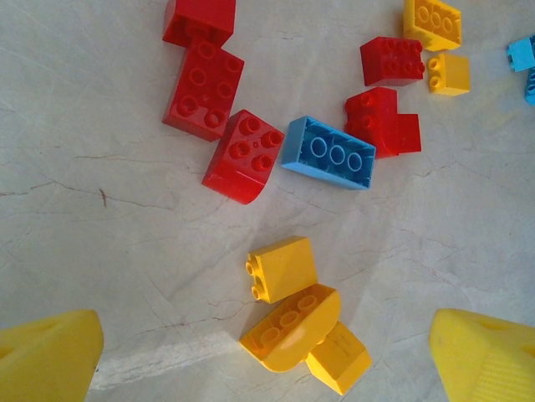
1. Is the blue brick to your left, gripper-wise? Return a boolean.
false
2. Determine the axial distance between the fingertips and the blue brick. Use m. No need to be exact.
0.14 m
